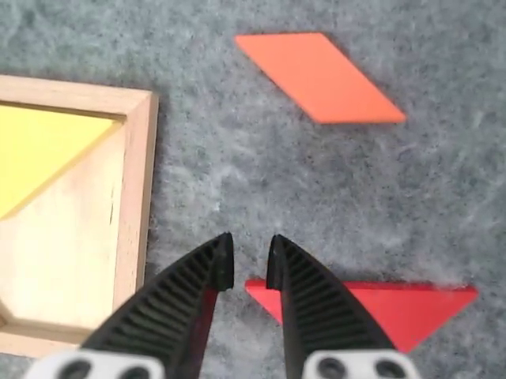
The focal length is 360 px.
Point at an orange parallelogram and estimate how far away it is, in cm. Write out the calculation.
Pixel: (320, 76)
Endpoints: (296, 102), (343, 54)
Size in pixels = √((343 − 296)² + (102 − 54)²) = 67 px
Actual size ≈ 2.6 cm
Distance from the camera = focal length × actual size / size in pixels = 360 × 2.6 / 67 = 14.0 cm
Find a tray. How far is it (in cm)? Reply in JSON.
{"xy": [136, 198], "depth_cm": 15.5}
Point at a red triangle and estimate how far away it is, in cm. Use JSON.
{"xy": [379, 309], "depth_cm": 15.0}
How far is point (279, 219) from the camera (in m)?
0.156
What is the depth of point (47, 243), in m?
0.164
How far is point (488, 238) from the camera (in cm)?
14.9
